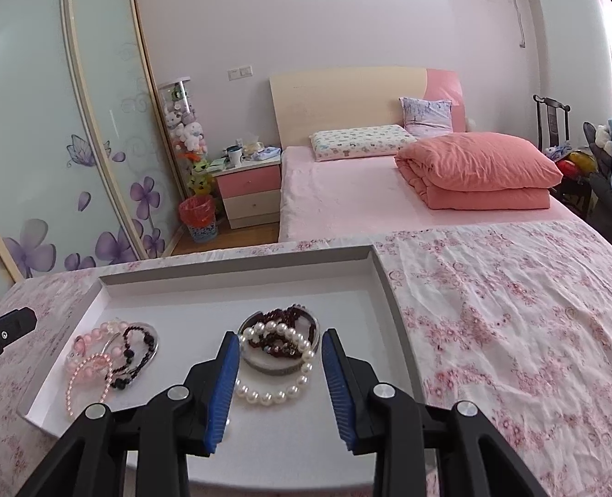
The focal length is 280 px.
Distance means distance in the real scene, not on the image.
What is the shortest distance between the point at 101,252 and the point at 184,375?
53.31 inches

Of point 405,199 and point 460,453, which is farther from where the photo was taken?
point 405,199

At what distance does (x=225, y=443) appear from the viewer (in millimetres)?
150

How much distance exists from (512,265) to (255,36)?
2145 mm

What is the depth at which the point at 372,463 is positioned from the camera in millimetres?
130

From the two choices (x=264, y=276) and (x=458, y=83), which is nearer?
(x=264, y=276)

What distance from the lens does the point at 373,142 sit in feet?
5.276

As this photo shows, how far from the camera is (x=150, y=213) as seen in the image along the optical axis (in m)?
1.668

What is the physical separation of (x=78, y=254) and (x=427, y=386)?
140.6cm

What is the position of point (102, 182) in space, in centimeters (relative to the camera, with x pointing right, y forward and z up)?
(-108.1, 120.9, 37.8)

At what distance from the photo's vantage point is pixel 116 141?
1316mm

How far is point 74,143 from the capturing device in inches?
38.39

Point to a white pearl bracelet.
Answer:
(281, 382)

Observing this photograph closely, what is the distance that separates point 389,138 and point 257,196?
95.1 centimetres

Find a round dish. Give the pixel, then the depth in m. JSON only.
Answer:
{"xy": [279, 345], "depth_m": 0.212}

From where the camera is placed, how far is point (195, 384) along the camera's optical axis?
0.249 ft

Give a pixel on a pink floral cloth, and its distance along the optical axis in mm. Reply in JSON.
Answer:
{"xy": [511, 317], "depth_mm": 204}

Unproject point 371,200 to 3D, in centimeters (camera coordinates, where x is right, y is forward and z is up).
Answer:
(27.3, 114.7, 20.0)

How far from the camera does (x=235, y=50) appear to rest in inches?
65.29

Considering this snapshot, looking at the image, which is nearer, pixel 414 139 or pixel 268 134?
pixel 414 139

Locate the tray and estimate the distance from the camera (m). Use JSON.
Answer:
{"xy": [235, 271], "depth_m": 0.282}
